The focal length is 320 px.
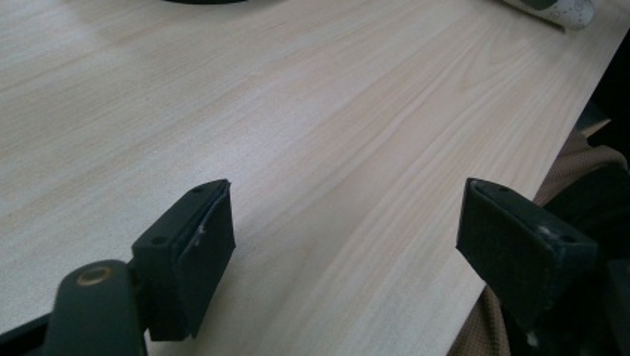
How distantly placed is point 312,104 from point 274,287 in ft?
0.287

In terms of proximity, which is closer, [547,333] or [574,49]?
[547,333]

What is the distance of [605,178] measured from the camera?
11.01 inches

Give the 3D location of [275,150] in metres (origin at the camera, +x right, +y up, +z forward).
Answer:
(-0.018, 0.012, 0.144)

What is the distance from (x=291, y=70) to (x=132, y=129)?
0.079 metres

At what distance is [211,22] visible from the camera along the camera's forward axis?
159mm

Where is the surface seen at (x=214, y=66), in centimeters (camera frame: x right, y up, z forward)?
(-4.7, 5.3, 15.0)

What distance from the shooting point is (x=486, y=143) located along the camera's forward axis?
7.36 inches

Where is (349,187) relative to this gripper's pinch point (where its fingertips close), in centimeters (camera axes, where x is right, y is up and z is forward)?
(0.6, 0.3, 3.5)

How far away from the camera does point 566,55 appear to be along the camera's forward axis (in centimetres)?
25.2

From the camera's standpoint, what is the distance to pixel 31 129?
0.117m

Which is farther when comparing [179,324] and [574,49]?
[574,49]

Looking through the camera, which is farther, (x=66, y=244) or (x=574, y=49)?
(x=574, y=49)

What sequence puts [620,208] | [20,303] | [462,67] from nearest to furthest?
1. [20,303]
2. [462,67]
3. [620,208]

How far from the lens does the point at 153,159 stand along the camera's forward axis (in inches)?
4.96

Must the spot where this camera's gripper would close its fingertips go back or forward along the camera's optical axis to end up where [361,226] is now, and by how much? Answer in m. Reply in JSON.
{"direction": "forward", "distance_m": 0.029}

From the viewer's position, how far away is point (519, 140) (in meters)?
0.196

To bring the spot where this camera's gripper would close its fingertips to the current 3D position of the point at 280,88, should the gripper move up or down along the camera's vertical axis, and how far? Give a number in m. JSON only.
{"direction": "up", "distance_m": 0.051}

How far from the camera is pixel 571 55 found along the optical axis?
254 mm

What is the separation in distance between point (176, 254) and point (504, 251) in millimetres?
74

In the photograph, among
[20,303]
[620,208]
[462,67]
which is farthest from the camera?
[620,208]

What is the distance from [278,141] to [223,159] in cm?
2.6

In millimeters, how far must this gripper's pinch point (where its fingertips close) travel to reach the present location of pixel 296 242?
31

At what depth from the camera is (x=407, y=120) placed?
0.174 meters

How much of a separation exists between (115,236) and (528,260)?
124 millimetres

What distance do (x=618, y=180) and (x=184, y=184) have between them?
349 millimetres

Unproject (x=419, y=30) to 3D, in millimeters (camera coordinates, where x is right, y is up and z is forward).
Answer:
(67, 96, 207)
